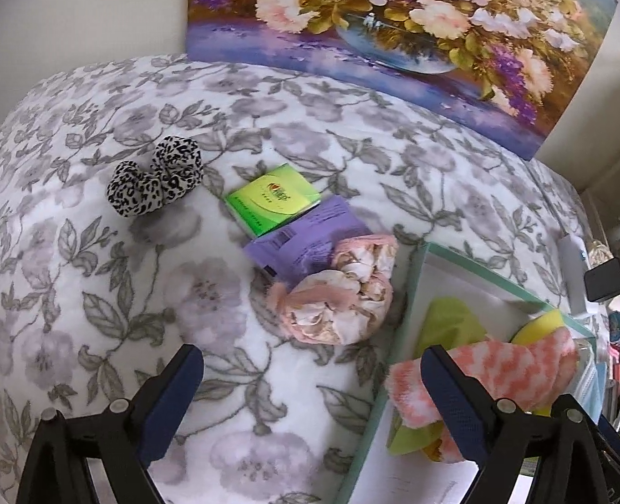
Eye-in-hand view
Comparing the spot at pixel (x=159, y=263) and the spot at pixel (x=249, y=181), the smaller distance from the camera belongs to the spot at pixel (x=159, y=263).
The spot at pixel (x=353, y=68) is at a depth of 33.1 centimetres.
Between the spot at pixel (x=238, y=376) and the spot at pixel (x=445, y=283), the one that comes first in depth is the spot at pixel (x=238, y=376).
